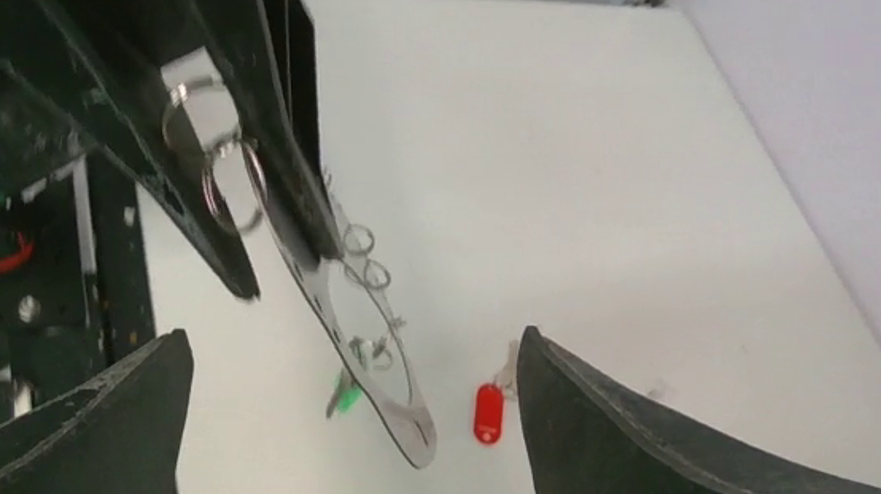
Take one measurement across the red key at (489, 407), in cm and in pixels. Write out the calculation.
Real span ≈ 4.8 cm
Endpoints: (485, 444), (492, 384)
Span in pixels = √((492 − 485)² + (444 − 384)²) = 60 px
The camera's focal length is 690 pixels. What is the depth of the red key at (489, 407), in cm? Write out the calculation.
Depth = focal length × real span ÷ span in pixels = 690 × 4.8 ÷ 60 = 55.2 cm
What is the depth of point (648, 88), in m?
0.786
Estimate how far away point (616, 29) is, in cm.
82.2
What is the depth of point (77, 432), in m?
0.090
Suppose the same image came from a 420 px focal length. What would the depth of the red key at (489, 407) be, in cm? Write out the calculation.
Depth = focal length × real span ÷ span in pixels = 420 × 4.8 ÷ 60 = 33.6 cm
